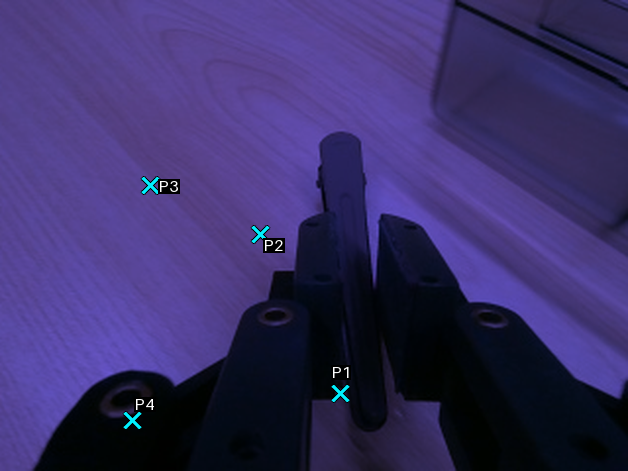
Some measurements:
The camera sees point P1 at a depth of 8.5 cm.
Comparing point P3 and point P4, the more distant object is point P3.
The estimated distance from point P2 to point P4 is 7.3 cm.
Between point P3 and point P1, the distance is 8.8 cm.
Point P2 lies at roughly 12.3 cm from the camera.
